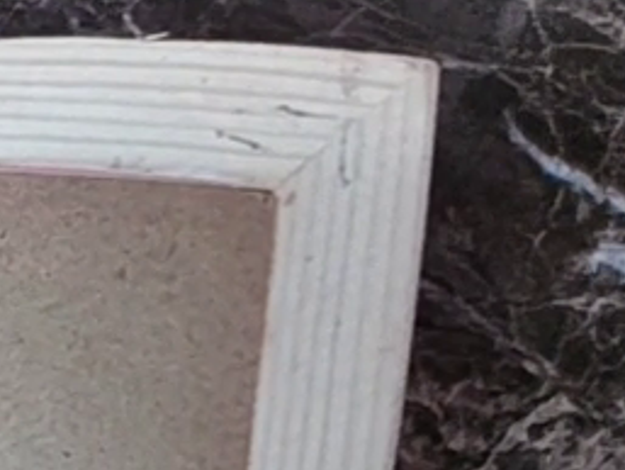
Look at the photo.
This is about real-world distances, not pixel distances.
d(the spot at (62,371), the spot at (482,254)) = 5 cm
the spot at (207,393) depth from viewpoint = 10 cm
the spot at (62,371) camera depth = 10 cm
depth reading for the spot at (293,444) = 9 cm
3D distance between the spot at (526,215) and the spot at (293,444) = 4 cm
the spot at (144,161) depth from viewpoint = 9 cm
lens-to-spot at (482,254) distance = 10 cm
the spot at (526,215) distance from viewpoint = 10 cm
